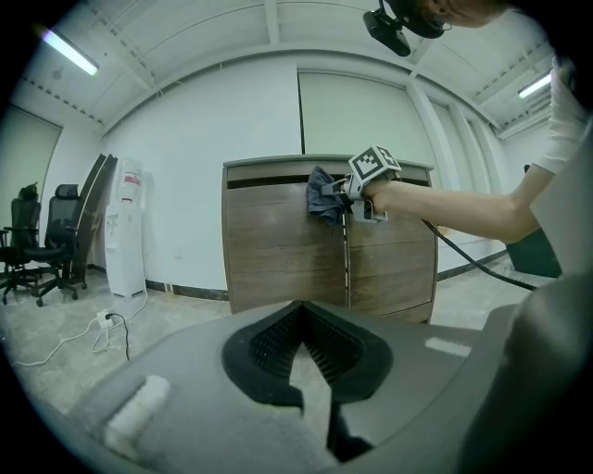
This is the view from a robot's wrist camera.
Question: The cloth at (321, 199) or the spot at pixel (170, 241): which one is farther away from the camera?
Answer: The spot at pixel (170, 241) is farther.

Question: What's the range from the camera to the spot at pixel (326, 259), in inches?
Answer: Maybe 16.0 in.

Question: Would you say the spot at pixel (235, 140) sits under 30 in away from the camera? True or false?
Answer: false

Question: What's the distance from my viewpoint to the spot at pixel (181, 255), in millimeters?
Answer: It's roughly 940 mm from the lens.

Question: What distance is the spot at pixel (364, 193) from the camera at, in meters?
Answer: Around 0.277 m.

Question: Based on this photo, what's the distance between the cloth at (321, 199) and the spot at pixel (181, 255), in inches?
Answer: I get 47.1 in.

